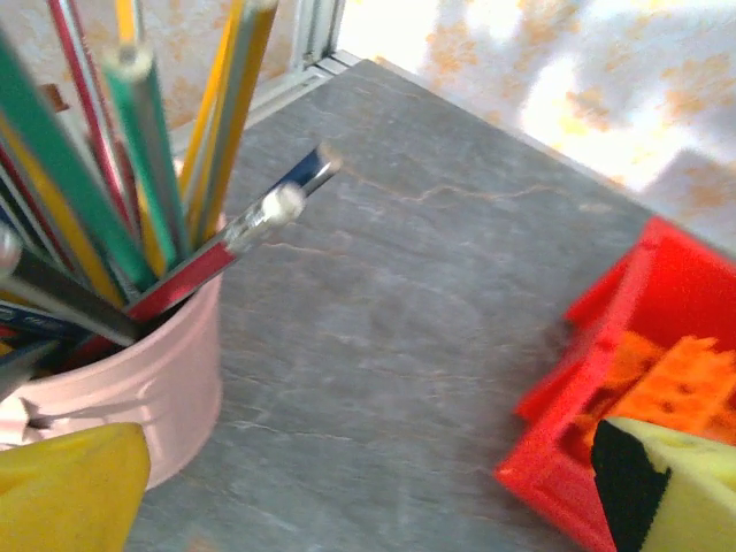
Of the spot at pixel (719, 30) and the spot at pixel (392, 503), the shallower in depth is the spot at pixel (392, 503).
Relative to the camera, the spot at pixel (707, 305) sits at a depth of 272 mm.
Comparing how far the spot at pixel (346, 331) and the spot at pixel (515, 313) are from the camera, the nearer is the spot at pixel (346, 331).
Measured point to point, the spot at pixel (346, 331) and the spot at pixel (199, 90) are 281 mm apart.
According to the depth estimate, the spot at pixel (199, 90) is 406 mm from the camera.
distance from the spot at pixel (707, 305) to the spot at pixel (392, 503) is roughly 223 mm
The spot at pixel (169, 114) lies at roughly 385 mm from the camera.
